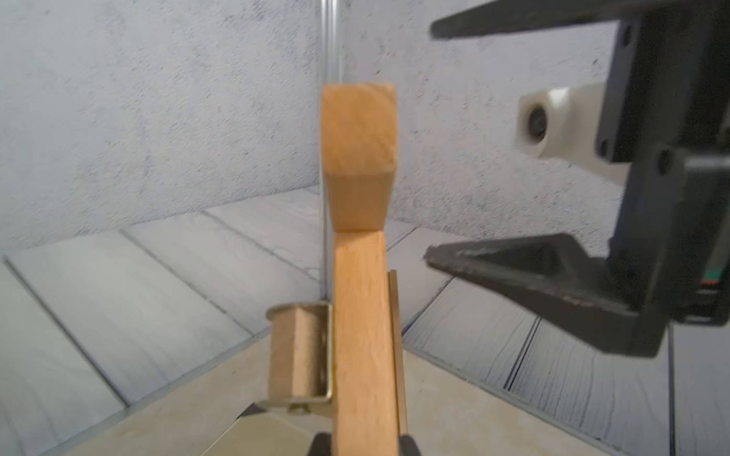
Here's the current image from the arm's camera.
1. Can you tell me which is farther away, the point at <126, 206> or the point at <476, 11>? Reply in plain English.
The point at <126, 206>, I'd say.
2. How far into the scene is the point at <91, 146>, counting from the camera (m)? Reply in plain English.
It's roughly 0.430m from the lens.
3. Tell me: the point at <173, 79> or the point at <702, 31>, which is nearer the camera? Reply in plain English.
The point at <702, 31>, by the look of it.
